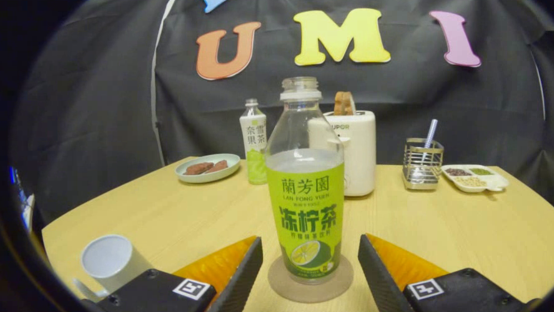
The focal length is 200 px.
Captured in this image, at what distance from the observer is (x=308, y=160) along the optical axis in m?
0.15

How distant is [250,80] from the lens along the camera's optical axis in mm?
688

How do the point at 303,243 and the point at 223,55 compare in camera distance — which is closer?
the point at 303,243

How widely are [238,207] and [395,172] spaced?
412 millimetres

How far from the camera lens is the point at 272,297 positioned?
16.4 cm

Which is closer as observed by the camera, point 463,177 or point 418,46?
point 463,177

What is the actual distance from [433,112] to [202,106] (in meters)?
0.86

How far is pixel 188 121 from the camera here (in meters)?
0.83

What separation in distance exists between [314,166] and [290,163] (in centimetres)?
1.9

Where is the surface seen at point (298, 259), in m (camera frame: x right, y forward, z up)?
(0.016, 0.172, -0.116)

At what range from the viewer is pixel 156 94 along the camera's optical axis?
2.839ft

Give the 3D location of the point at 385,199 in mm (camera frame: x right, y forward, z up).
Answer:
(213, 353, -100)

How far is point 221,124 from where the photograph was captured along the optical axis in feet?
2.53

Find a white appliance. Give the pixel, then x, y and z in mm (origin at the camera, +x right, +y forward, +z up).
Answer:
(352, 149), at (134, 341, 13)

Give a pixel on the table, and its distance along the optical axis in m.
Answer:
(469,230), 0.180 m

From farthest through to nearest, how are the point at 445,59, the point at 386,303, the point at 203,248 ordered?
1. the point at 445,59
2. the point at 203,248
3. the point at 386,303

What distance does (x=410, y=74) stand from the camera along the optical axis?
478mm

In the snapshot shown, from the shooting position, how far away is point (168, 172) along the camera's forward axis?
67.6 centimetres

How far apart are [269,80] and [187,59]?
0.47m
